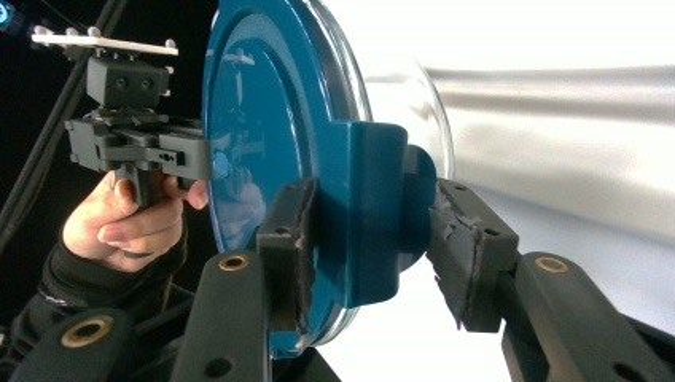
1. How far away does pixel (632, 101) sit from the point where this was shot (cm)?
About 26.2 centimetres.
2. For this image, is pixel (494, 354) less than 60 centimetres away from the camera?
yes
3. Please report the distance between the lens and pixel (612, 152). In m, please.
It's about 0.260 metres away.
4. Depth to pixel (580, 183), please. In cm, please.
The depth is 26.8 centimetres.
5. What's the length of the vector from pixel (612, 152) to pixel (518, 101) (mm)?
It's about 98 millimetres.
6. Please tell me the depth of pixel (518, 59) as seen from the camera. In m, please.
Close to 0.349 metres.
